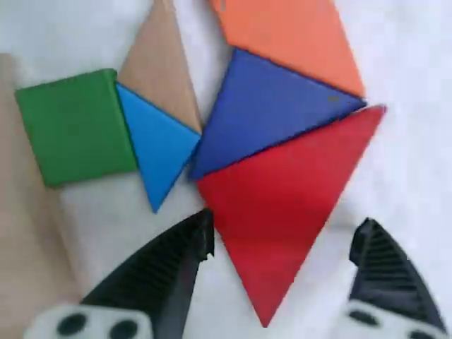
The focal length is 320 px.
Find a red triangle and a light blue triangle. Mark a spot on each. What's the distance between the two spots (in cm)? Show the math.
Red triangle: at (282, 212), depth ≈ 12.3 cm
Light blue triangle: at (159, 145), depth ≈ 12.1 cm
Difference in the image plane ≈ 5.3 cm
Depth difference = 12.3 − 12.1 = 0.2 cm
Distance = √(difference in the image plane² + depth difference²) = √(5.3² + 0.2²) = 5.3 cm
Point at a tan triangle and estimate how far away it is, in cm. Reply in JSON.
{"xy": [162, 70], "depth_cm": 11.3}
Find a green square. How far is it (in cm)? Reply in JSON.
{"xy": [74, 128], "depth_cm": 12.2}
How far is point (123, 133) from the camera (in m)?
0.122
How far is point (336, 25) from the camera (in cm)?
10.6
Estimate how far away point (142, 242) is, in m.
0.144
